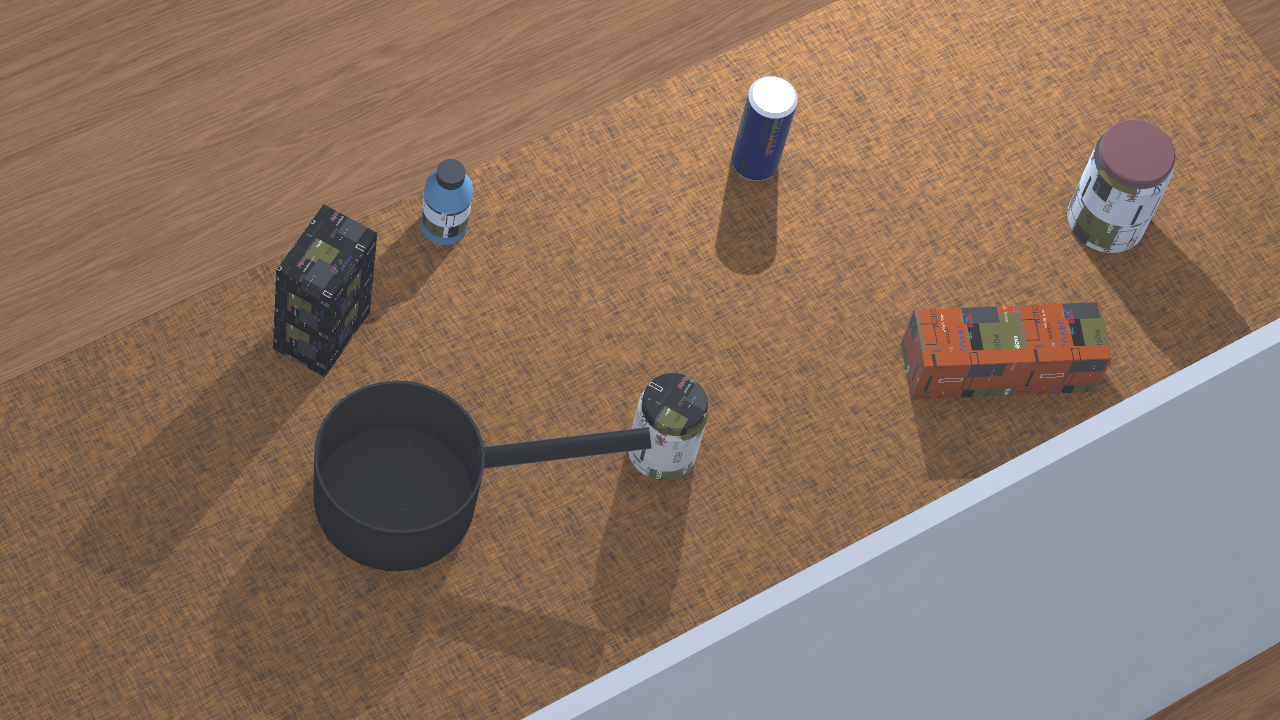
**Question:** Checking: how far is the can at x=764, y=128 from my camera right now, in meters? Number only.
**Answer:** 3.45

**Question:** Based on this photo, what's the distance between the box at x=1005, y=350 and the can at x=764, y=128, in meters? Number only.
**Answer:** 0.35

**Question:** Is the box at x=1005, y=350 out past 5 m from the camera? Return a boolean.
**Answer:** False

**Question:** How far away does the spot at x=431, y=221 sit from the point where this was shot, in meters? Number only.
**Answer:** 3.42

